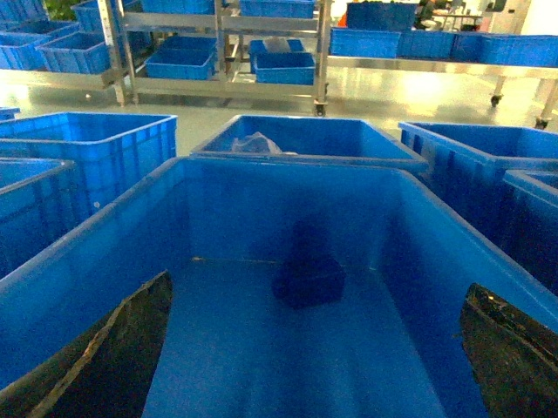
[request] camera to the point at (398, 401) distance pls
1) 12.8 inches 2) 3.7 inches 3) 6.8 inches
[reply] 1)
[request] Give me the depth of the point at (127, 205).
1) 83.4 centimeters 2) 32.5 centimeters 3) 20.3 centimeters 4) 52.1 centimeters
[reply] 2)
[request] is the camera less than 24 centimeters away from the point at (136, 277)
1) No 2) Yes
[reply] 1)
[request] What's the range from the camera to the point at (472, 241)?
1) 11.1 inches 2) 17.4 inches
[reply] 1)
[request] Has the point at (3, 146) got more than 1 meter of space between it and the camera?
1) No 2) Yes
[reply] 1)
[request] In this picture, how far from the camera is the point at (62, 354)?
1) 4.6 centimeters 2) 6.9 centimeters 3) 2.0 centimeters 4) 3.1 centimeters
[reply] 2)
